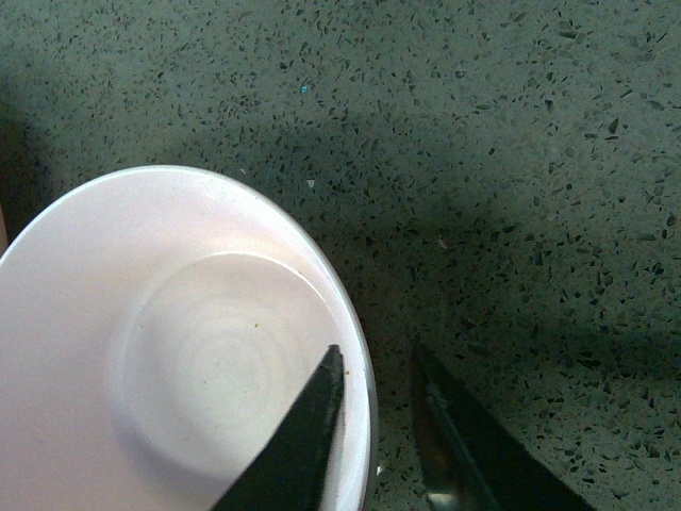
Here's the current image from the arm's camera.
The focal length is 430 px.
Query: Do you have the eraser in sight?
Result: no
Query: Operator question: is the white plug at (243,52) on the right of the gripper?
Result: can't see any white plug
